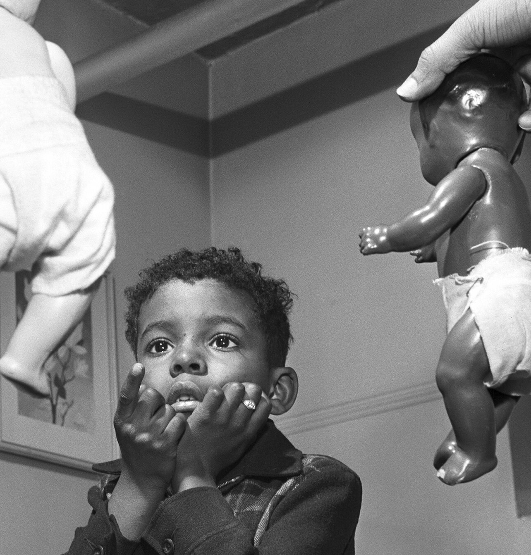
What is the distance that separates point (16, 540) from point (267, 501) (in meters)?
1.11

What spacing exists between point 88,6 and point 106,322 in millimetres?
688

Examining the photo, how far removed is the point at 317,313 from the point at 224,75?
0.67 meters

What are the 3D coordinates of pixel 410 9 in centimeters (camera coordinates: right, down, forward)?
(29, -54, 270)

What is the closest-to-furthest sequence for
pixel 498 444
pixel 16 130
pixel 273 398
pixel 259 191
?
pixel 16 130 < pixel 273 398 < pixel 498 444 < pixel 259 191

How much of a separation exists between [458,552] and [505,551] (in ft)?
0.32

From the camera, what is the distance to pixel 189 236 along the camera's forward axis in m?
2.83

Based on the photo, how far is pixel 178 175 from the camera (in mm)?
2855

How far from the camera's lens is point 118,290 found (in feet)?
8.54

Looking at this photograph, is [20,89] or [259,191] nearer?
[20,89]

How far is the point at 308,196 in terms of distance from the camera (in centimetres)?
275

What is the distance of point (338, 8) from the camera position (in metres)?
2.84

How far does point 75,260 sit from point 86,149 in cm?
6

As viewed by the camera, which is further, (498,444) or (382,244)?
(498,444)

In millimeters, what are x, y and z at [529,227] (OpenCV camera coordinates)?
(185, -35, 934)

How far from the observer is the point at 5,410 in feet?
7.44

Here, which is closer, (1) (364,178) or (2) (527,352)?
(2) (527,352)

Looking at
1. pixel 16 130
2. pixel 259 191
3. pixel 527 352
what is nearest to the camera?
pixel 16 130

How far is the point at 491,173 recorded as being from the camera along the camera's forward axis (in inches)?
37.0

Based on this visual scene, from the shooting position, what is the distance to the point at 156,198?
109 inches

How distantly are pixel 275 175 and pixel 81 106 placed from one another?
45 cm

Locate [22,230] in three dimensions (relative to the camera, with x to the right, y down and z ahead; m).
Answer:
(-0.12, -0.02, 0.65)

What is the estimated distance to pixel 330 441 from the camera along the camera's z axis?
2.58 metres
